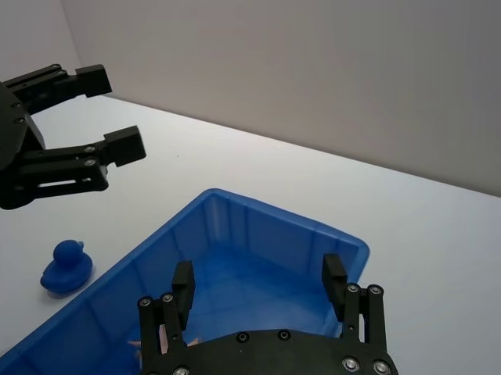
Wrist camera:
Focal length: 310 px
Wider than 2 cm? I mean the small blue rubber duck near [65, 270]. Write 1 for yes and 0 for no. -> 1
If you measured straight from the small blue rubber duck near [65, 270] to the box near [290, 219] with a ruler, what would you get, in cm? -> Measured point to point, the small blue rubber duck near [65, 270] and the box near [290, 219] are 23.6 cm apart.
